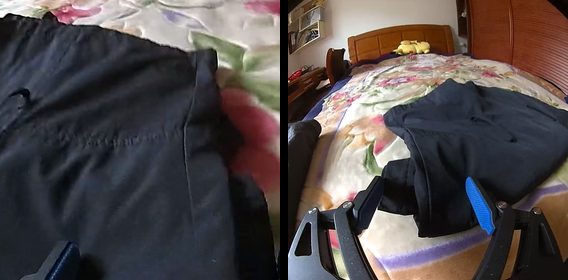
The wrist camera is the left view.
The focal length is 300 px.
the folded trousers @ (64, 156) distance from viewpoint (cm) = 18.6
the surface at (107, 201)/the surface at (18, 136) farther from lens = surface at (18, 136)
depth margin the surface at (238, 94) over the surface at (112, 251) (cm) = 14.3
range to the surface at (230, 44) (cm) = 38.1
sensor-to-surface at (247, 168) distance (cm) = 20.7
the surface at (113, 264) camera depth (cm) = 13.1
